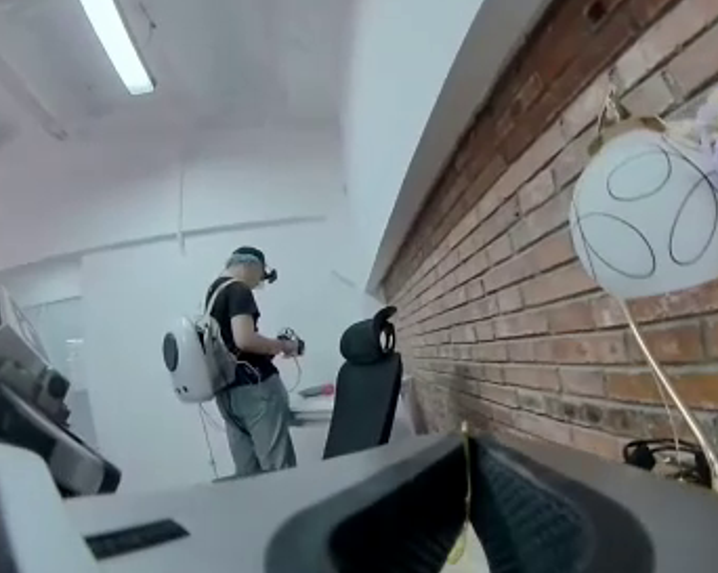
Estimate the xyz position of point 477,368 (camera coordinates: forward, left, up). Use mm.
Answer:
(894, -346, -253)

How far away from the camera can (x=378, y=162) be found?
122.8cm

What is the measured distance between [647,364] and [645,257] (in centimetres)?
28.3

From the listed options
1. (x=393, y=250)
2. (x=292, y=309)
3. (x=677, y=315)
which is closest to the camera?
(x=677, y=315)

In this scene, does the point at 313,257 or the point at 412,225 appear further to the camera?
the point at 313,257

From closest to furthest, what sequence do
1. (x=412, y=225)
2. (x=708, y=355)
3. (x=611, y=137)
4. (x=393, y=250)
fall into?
(x=611, y=137) < (x=708, y=355) < (x=412, y=225) < (x=393, y=250)

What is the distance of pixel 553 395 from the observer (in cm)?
52.4

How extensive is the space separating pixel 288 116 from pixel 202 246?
141.0 cm

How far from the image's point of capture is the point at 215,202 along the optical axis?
8.975 ft

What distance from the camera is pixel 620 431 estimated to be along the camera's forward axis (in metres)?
0.35

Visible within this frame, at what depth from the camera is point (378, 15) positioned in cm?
100.0

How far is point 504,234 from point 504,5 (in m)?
0.45

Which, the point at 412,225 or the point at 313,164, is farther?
the point at 313,164

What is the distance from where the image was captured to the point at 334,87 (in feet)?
8.50

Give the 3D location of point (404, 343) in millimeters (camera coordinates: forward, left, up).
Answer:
(2057, -283, -372)

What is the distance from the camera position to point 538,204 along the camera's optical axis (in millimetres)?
501

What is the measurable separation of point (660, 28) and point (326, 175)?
111.27 inches

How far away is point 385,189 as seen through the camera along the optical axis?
45.81 inches

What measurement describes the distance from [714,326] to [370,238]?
5.218ft

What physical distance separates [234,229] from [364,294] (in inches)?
47.82

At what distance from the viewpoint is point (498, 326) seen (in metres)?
0.72

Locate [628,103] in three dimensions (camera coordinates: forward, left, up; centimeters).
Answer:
(26.7, -32.2, 24.1)

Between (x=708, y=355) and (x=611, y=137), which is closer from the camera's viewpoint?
(x=611, y=137)
